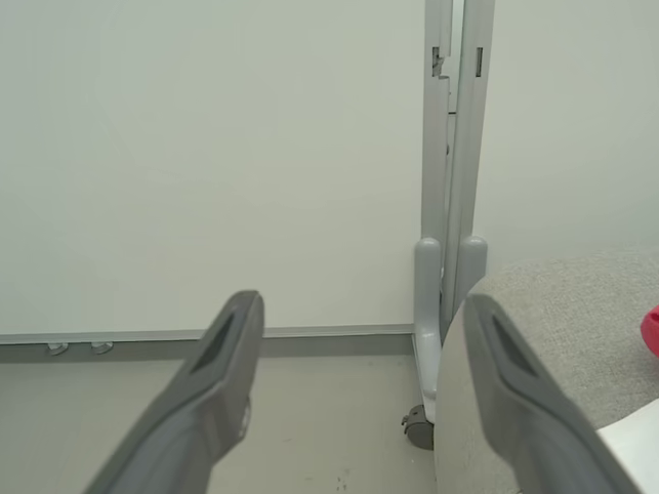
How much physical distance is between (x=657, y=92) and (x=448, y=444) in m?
0.55

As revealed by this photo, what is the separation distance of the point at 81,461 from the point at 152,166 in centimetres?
46.0

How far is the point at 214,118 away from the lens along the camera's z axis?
2.371 ft

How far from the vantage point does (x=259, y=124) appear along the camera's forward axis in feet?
2.37

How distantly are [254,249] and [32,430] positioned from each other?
47.9 centimetres

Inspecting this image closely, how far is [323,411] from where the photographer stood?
2.633 feet

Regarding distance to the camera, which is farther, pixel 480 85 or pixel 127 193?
pixel 127 193

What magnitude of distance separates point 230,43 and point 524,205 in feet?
1.53

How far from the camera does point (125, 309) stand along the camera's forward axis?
0.87 metres

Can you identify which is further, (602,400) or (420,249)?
(420,249)

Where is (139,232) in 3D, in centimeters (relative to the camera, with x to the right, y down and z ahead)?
(-29.8, -2.3, 80.5)

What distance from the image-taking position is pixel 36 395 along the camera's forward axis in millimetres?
884

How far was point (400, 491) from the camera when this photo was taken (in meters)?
0.65

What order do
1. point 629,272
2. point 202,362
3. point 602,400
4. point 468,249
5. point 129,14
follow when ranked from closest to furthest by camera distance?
point 202,362 < point 602,400 < point 629,272 < point 129,14 < point 468,249

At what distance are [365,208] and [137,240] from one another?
14.39 inches

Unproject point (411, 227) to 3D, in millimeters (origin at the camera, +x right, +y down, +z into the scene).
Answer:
(127, -30, 774)

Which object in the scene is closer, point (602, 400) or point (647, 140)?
point (602, 400)

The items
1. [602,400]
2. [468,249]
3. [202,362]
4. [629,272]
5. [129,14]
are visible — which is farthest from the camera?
[468,249]

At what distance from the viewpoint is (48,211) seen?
2.624ft

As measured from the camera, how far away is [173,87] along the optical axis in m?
0.71

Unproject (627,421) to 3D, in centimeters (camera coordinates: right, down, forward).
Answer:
(17.7, 10.3, 27.9)

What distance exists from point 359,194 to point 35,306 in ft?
1.98

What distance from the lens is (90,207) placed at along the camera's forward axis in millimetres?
792
